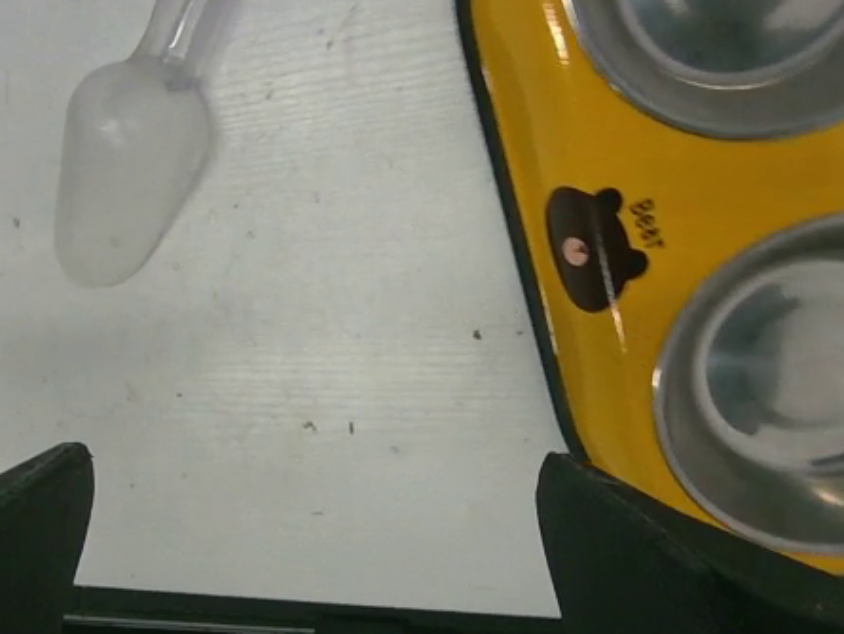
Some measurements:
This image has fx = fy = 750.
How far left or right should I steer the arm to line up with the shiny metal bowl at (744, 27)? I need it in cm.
16.3 centimeters right, approximately.

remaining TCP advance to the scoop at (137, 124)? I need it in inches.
Something like 9.6 inches.

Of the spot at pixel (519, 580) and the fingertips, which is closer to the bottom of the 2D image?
The spot at pixel (519, 580) is nearer the bottom of the 2D image than the fingertips.

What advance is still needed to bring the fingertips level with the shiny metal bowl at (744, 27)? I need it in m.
I'd say 0.202 meters.

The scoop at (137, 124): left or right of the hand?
Left, that's it.

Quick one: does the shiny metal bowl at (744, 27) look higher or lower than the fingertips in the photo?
In the photo, the shiny metal bowl at (744, 27) appears higher than the fingertips.

